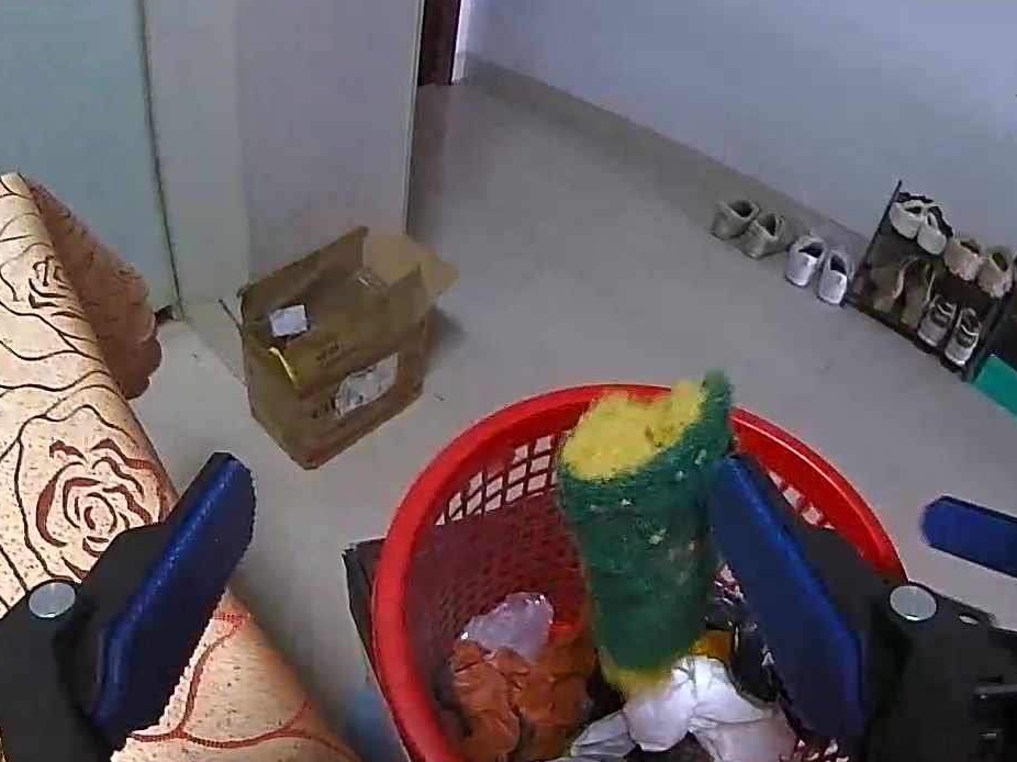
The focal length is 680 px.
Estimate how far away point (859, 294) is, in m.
1.51
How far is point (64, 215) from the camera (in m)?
0.41
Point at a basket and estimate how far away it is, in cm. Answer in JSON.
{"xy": [480, 531], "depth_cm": 27.6}
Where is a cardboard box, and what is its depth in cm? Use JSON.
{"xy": [322, 383], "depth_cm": 93.5}
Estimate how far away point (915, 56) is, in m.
1.36
